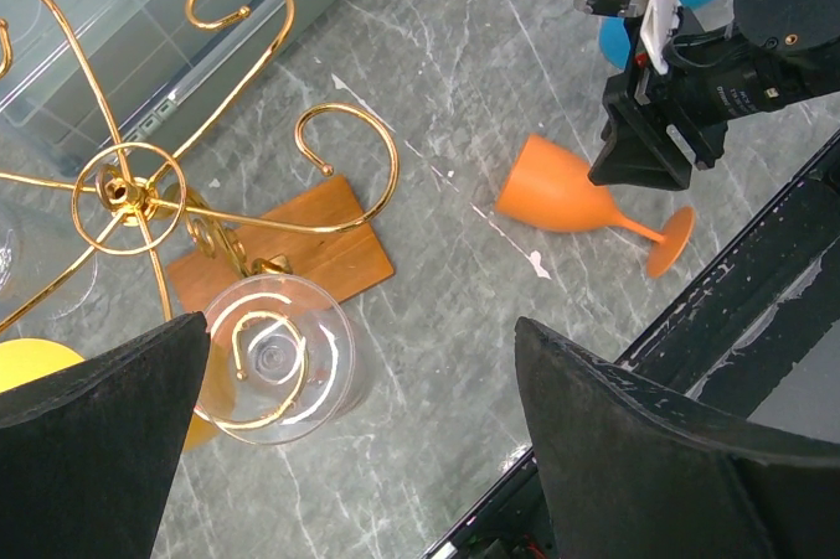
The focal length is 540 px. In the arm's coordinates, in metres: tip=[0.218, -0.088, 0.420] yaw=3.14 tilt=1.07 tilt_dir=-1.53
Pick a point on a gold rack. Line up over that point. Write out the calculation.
Gold rack: pixel (127, 193)
Going straight down, the gripper lands at: (404, 354)
Gap right in the image: about -0.118 m
Gap up in the image: about 0.067 m
Image right, in the arm's axes = (cos(yaw), sin(yaw)) = (cos(3.14), sin(3.14)) = (-1.000, 0.002)
Image up, in the arm's axes = (-sin(yaw), cos(yaw)) = (-0.002, -1.000)
Move = gap right * image right + gap up * image up = -0.118 * (-1.000, 0.002) + 0.067 * (-0.002, -1.000) = (0.118, -0.067) m
New position = tip + move = (0.218, -0.088) + (0.118, -0.067) = (0.336, -0.155) m
Distance to move = sqrt(0.118^2 + (-0.067)^2) = 0.136 m
Lined up before the move (within 0.02 m)? 0.136 >= 0.02, so no
